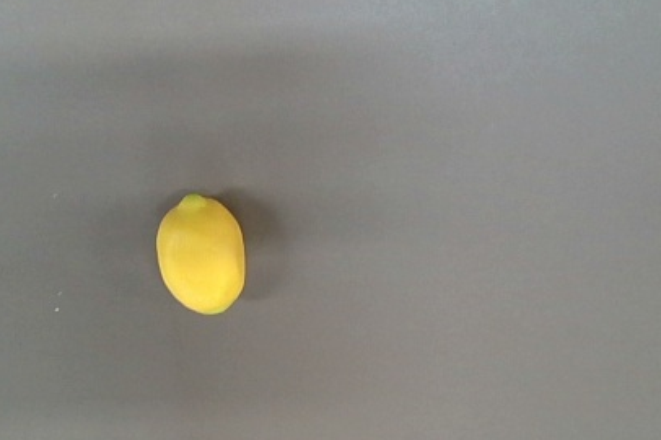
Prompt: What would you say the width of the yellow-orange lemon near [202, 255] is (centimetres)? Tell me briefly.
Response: The span of the yellow-orange lemon near [202, 255] from edge to edge is 6 cm.

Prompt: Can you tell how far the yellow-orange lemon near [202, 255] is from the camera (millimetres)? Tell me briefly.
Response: Relative to the camera, the yellow-orange lemon near [202, 255] sits at a depth of 438 mm.

